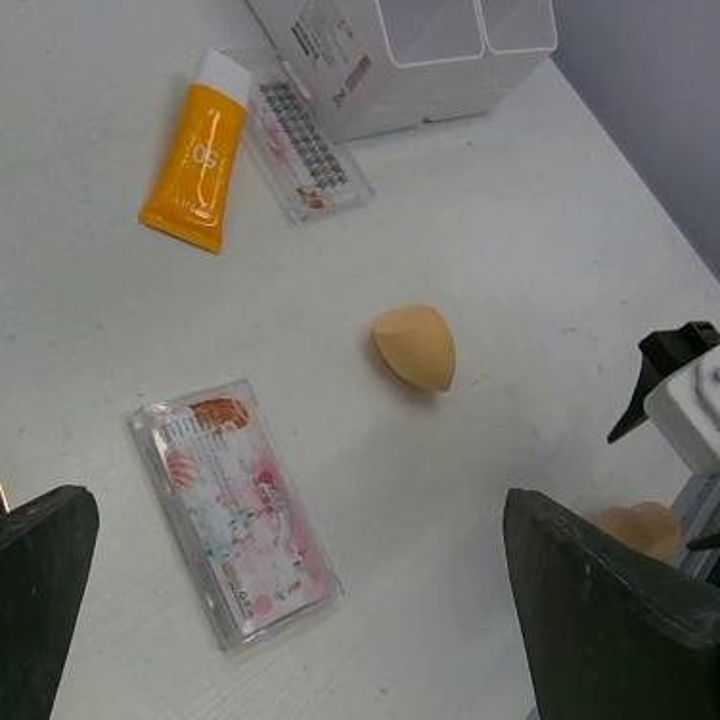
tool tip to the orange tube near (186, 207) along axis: 257mm
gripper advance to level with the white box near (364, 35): 374mm
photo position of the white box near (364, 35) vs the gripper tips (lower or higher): higher
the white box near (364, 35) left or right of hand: right
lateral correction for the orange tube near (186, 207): left by 69mm
